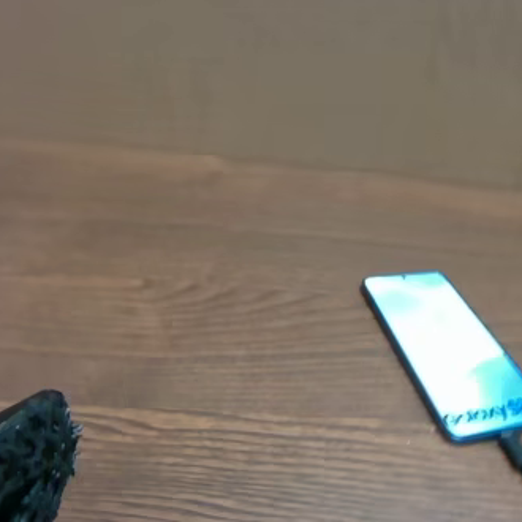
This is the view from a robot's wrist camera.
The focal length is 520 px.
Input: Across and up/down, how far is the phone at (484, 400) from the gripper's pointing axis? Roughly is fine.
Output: 10 centimeters to the right and 16 centimeters down
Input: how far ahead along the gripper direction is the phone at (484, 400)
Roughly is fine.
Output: 17 centimeters
